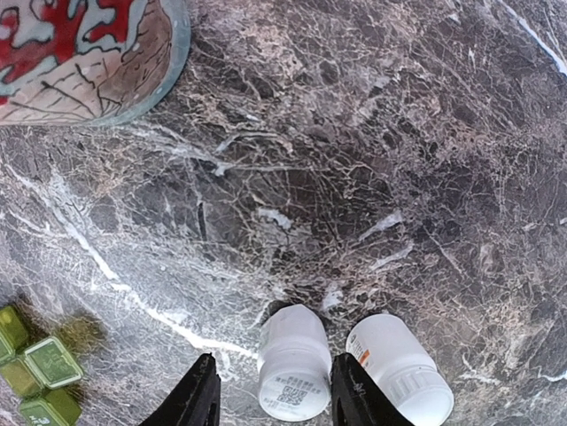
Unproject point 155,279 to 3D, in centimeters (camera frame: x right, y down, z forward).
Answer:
(-5.7, 3.1, 13.4)

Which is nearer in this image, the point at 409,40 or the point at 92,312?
the point at 409,40

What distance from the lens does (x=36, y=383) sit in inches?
4.86

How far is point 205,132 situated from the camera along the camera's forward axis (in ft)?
0.405

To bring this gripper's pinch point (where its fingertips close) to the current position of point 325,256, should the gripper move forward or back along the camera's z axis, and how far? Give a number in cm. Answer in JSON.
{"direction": "forward", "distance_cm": 4.0}

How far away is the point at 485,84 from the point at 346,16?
3.14 inches

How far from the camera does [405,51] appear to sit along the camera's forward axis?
0.118 metres

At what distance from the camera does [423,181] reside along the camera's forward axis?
5.07 inches

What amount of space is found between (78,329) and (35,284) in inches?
1.44

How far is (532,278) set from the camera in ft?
0.460

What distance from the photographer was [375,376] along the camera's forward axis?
10.2 cm

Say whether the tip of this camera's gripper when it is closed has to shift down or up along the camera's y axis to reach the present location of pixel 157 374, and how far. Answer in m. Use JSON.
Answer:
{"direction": "down", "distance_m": 0.037}

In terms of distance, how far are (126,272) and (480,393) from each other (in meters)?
0.241

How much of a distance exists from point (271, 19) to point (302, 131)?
0.174 feet

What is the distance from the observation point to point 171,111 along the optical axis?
12.2 cm

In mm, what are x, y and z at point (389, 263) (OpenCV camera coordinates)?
(54, 23, 135)

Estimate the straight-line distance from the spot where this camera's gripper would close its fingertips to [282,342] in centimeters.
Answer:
1.2

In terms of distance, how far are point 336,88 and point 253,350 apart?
0.423 feet

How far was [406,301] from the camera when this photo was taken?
5.48 inches

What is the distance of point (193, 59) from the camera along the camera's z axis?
11.8 centimetres

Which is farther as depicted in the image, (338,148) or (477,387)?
(477,387)

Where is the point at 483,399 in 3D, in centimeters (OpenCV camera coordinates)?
(15.2, 13.6, 15.6)

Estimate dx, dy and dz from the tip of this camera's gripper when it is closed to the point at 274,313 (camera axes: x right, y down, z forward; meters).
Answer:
(-0.001, -0.006, 0.041)
